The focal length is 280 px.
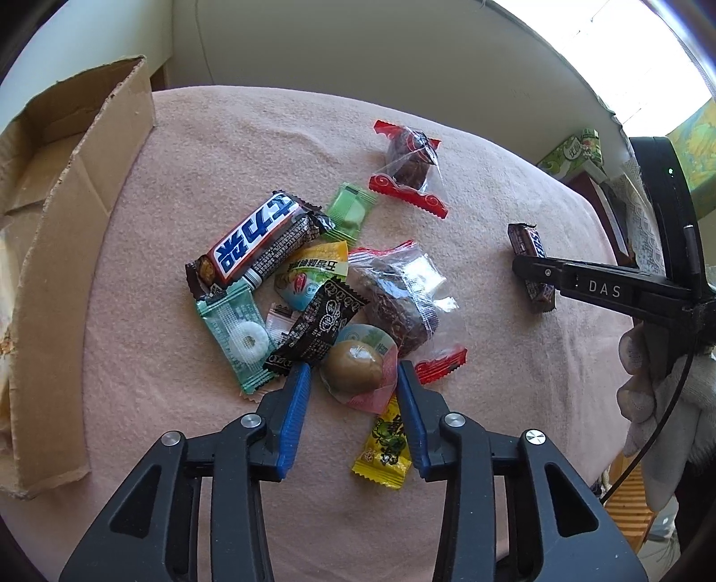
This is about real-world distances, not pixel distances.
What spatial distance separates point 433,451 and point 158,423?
0.395ft

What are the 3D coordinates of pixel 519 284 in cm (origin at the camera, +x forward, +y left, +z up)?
(19.8, -13.7, 1.1)

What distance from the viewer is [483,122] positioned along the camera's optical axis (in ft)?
2.039

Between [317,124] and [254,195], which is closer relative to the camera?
[254,195]

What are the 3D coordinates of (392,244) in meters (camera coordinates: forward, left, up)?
(0.169, -0.025, 0.033)

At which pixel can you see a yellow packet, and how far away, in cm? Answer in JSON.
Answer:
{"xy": [385, 443], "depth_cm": 11.4}

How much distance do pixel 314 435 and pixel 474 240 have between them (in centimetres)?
17.4

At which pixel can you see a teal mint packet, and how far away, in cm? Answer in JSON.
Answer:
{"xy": [237, 336], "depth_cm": 11.5}

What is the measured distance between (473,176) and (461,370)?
7.01 inches

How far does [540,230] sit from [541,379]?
157mm

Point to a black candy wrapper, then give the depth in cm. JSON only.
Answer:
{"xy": [318, 323], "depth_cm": 11.5}

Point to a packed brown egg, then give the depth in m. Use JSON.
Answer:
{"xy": [354, 370], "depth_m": 0.112}

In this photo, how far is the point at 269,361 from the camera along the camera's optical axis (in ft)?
0.379

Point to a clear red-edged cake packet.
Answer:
(398, 296)

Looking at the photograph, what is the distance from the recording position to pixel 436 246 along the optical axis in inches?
7.09

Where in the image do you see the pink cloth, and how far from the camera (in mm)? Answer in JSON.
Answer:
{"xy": [492, 381], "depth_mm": 161}

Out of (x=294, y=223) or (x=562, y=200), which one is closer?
(x=294, y=223)

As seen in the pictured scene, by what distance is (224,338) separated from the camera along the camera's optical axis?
0.367ft

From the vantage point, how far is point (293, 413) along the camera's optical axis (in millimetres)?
84

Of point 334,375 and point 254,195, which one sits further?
point 254,195

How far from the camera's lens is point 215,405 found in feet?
0.359

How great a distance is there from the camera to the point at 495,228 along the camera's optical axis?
0.209 meters

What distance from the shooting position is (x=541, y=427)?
161 mm
